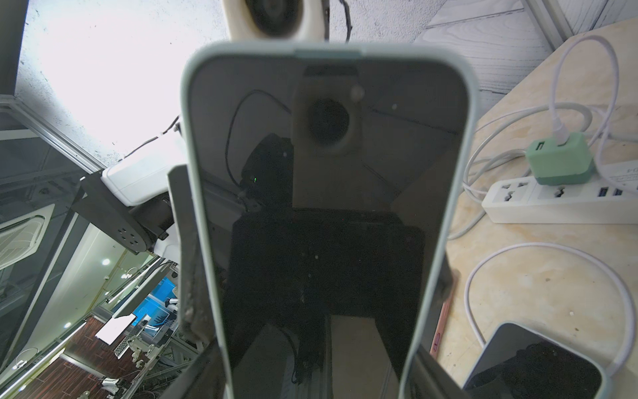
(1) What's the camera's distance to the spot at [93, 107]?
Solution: 600 millimeters or so.
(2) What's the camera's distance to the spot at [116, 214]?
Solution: 288 millimeters or so.
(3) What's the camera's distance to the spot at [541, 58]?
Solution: 499 millimeters or so.
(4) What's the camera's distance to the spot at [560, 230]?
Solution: 244 millimeters or so.
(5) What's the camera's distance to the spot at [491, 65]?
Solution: 514 millimeters or so.
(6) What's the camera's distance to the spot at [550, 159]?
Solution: 235 millimeters or so.
